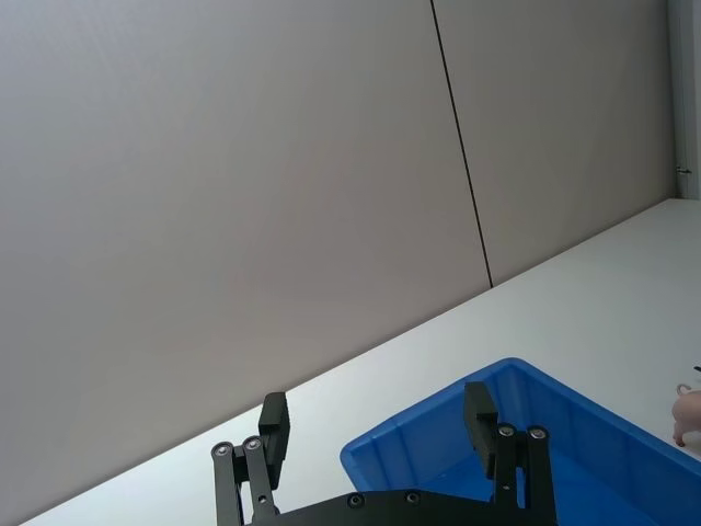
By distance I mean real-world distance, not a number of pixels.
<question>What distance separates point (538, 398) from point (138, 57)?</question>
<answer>51.2 cm.</answer>
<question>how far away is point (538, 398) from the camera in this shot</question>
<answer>35.9 cm.</answer>
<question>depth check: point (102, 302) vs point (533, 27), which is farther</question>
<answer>Point (533, 27).</answer>
